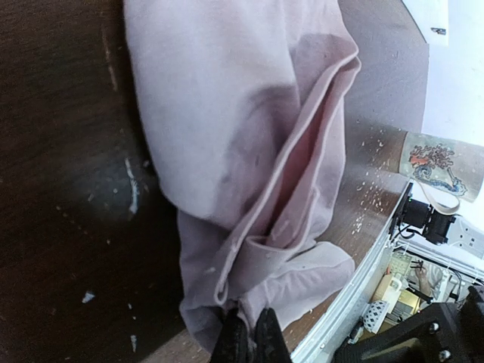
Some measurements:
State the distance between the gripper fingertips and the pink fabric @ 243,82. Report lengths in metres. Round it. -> 0.09 meters
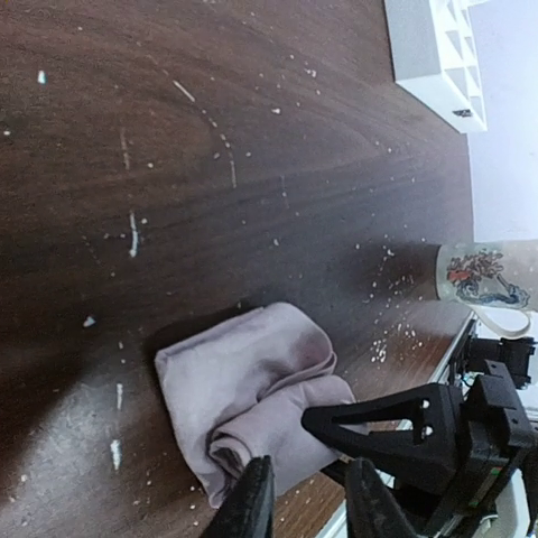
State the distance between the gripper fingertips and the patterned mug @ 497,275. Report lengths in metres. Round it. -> 0.38 meters
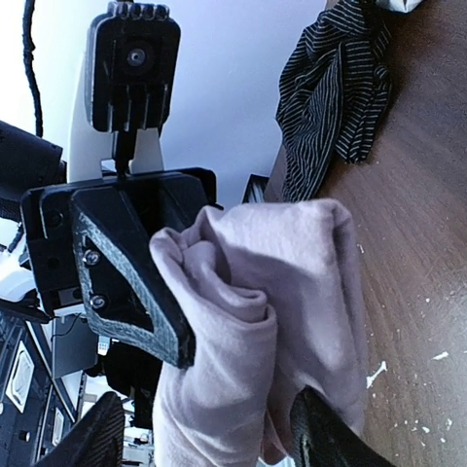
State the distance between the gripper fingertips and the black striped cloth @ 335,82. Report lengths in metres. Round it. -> 0.26 meters
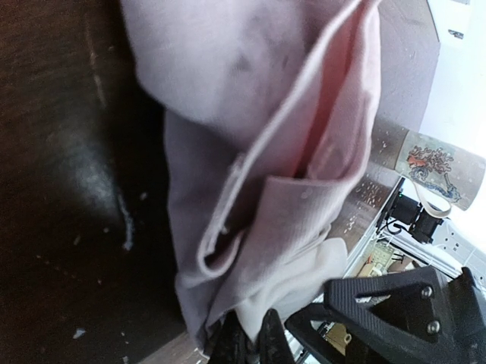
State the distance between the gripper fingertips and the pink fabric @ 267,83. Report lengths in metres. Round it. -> 0.09 meters
